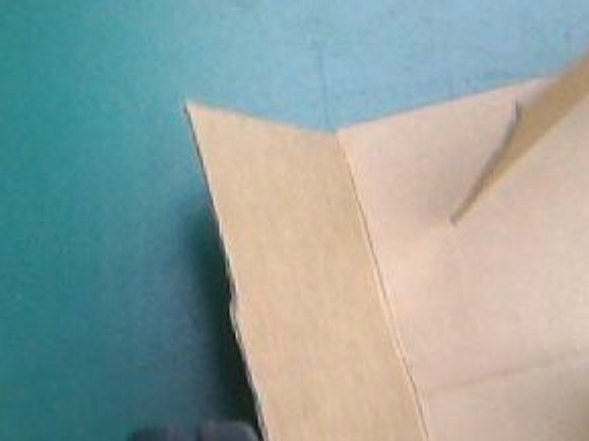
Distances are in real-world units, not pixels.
### How far does the point at (539, 425) sit from the point at (204, 220)?
~13.7 cm.

### What's the range from the camera to the point at (539, 425)?
~35.8 cm.

### What's the distance between the point at (126, 190) and the point at (455, 277)?
~12.3 cm.

### Tell me how far into the scene the point at (204, 220) sits, measured from the camera.
~37.1 cm.

### Depth to the point at (455, 277), please.
~36.0 cm.

### How far away does the point at (102, 173) sit from the point where this was shot?
~37.3 cm.

